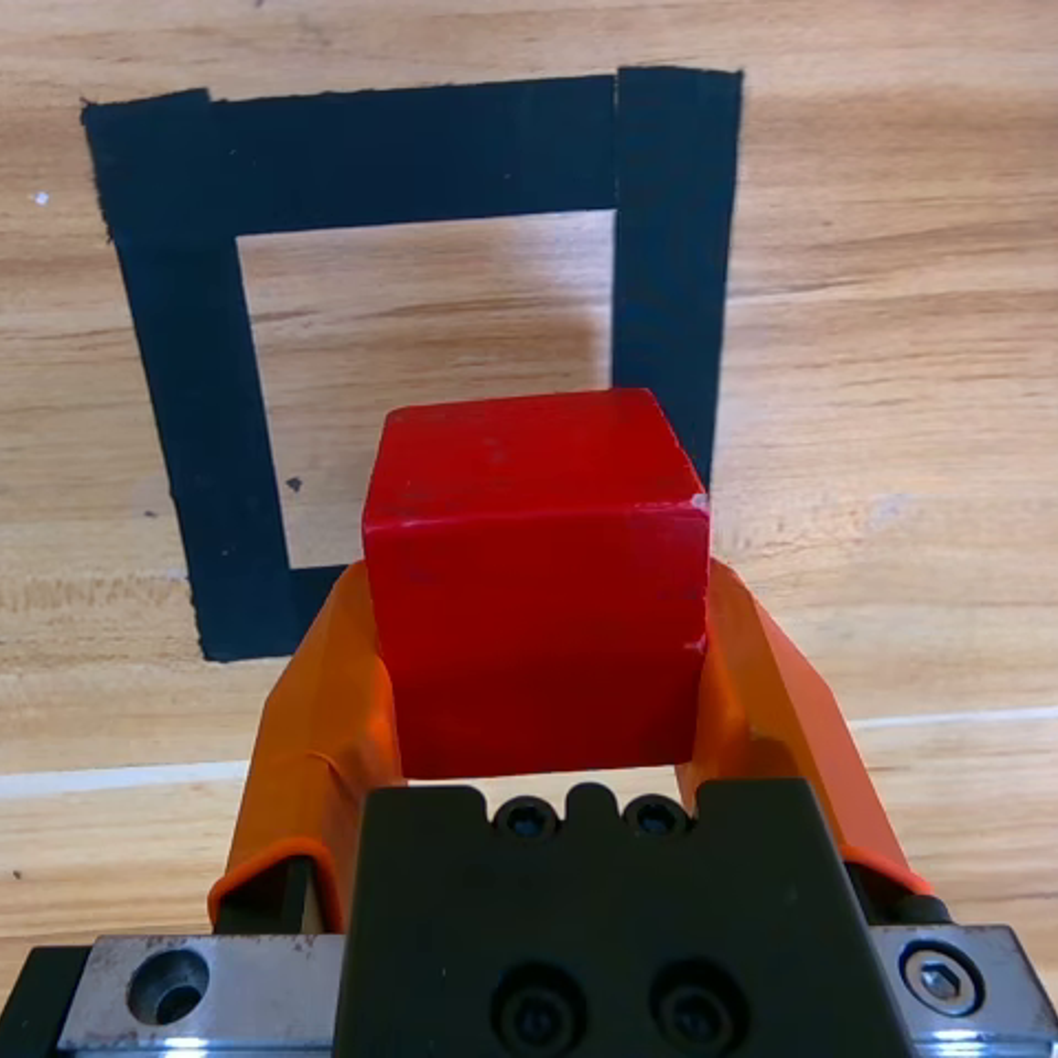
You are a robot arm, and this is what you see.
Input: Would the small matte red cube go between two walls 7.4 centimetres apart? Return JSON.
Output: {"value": true}
